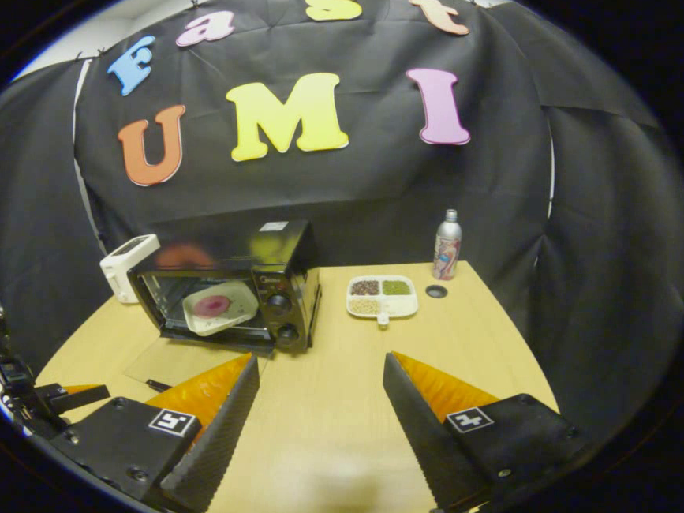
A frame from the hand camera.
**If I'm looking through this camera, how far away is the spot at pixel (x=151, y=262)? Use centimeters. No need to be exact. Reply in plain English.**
The z-distance from the camera to the spot at pixel (x=151, y=262) is 39 centimeters.

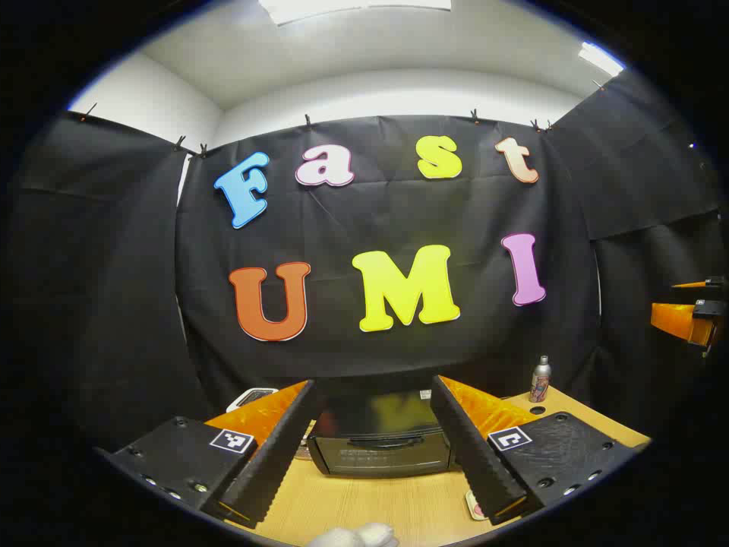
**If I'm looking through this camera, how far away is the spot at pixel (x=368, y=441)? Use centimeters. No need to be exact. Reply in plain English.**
The z-distance from the camera to the spot at pixel (x=368, y=441) is 32 centimeters.

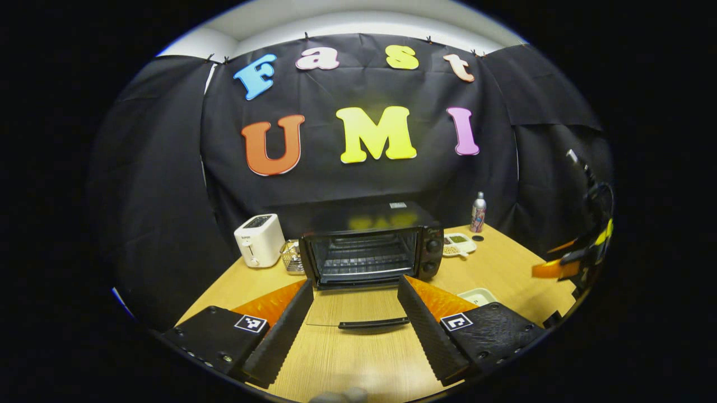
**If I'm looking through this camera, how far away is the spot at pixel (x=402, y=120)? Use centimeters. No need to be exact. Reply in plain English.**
The z-distance from the camera to the spot at pixel (x=402, y=120) is 69 centimeters.

